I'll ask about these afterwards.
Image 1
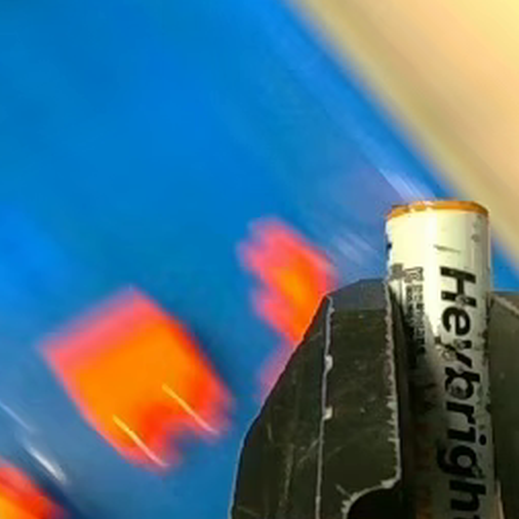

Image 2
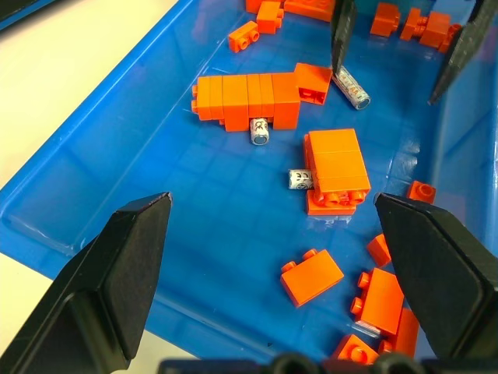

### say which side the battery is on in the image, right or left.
Right.

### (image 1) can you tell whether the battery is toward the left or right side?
Right.

